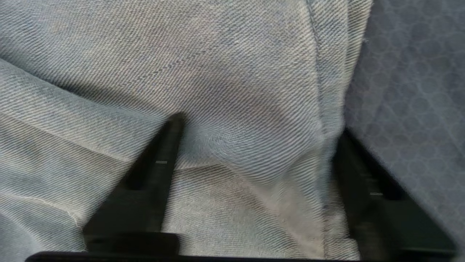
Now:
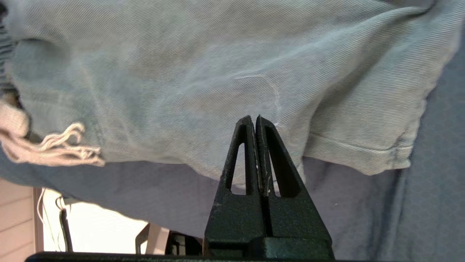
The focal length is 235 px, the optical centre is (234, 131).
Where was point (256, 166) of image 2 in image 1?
on the gripper
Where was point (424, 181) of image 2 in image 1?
out of view
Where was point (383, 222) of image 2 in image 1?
out of view
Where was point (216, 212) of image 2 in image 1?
on the gripper
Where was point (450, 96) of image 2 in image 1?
out of view
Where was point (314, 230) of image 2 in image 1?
on the gripper
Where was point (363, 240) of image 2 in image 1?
out of view
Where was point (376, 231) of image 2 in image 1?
out of view
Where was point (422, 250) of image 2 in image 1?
out of view
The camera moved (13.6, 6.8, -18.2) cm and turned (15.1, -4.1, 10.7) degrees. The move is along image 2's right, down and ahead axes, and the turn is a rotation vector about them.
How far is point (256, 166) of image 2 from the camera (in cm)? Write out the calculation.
Match in image 1: it moves with the camera, so can't triangulate
Depth by eye ≈ 9.9 cm
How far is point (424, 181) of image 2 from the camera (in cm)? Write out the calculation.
Match in image 1: out of view, so can't triangulate
Depth by eye ≈ 21.1 cm
